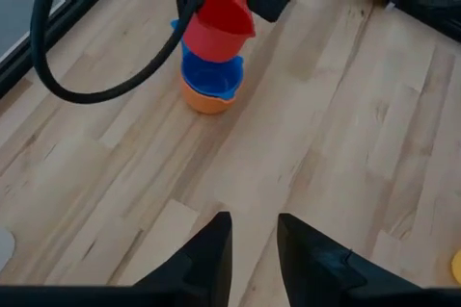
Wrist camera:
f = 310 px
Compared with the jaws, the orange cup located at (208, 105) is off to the left.
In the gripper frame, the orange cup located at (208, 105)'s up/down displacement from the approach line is 0.002 m up.
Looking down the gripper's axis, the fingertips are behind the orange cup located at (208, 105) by 0.331 m.
